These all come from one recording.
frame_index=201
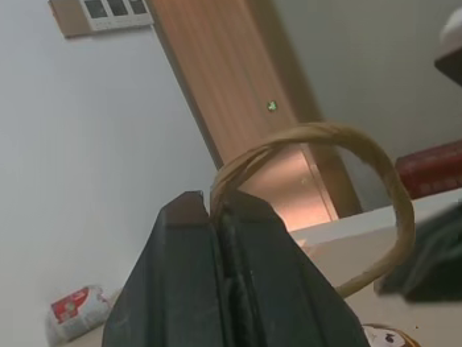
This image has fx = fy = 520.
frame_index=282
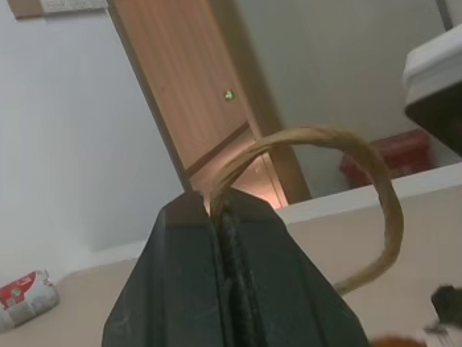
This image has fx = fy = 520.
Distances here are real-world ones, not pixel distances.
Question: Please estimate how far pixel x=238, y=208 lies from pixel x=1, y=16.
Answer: around 1017 millimeters

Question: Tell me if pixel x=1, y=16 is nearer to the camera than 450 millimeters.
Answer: no

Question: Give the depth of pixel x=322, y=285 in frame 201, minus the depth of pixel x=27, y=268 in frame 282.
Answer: -783 millimeters

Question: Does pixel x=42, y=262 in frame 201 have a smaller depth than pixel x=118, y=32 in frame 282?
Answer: yes

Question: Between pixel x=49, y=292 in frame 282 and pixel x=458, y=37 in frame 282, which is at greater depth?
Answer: pixel x=49, y=292 in frame 282

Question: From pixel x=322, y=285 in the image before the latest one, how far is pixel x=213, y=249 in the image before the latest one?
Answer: around 16 millimeters

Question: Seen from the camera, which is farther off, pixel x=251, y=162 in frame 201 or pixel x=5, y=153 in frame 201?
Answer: pixel x=5, y=153 in frame 201

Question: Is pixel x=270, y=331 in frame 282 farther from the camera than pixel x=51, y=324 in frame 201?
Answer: no

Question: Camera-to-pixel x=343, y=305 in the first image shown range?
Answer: around 70 millimeters

